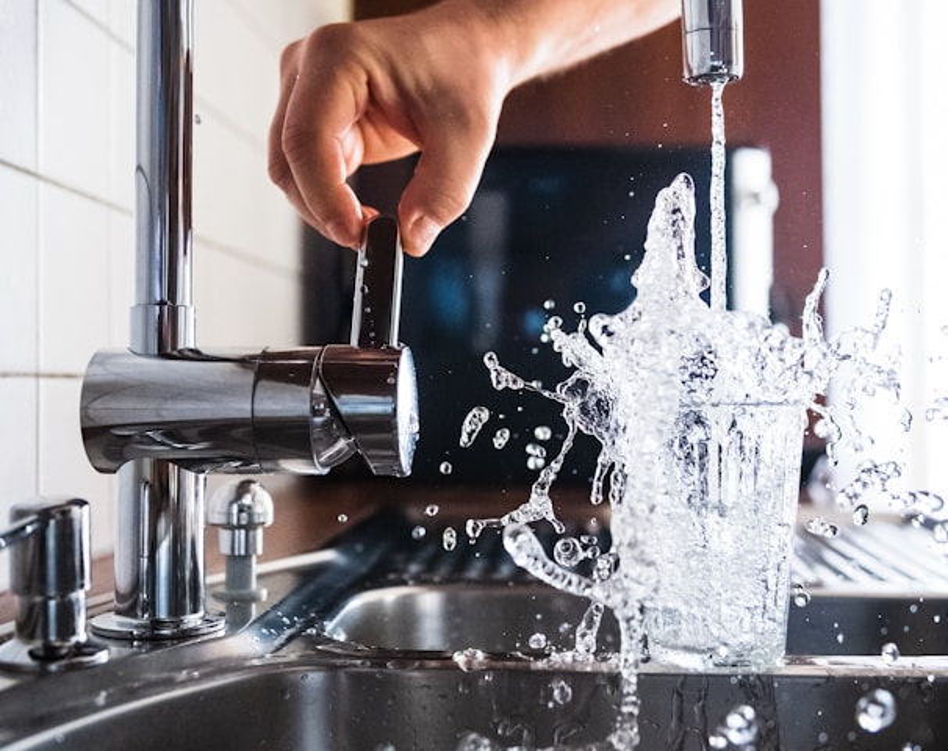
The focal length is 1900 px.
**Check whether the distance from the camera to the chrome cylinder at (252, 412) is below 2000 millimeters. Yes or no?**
yes

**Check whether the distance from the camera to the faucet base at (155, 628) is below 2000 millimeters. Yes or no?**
yes

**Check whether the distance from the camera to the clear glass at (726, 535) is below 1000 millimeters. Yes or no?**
yes

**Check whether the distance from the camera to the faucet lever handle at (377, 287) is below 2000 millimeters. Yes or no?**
yes

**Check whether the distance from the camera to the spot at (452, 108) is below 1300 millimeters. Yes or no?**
yes

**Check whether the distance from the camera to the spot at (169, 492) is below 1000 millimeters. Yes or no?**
yes

